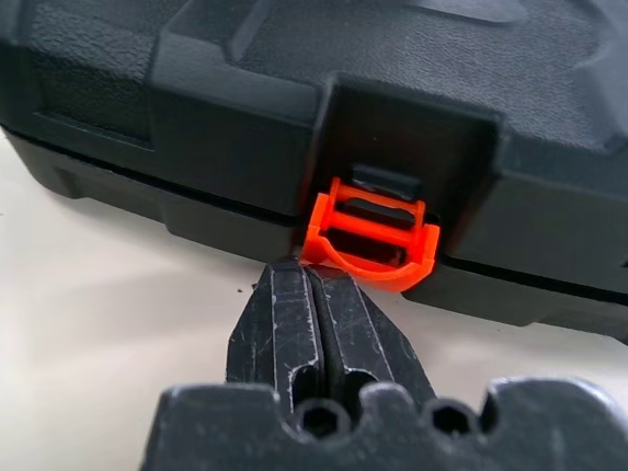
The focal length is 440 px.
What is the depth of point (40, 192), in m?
0.147
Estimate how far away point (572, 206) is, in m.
0.088
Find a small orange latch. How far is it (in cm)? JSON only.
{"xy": [398, 274], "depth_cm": 9.6}
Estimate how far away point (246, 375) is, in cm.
6.2
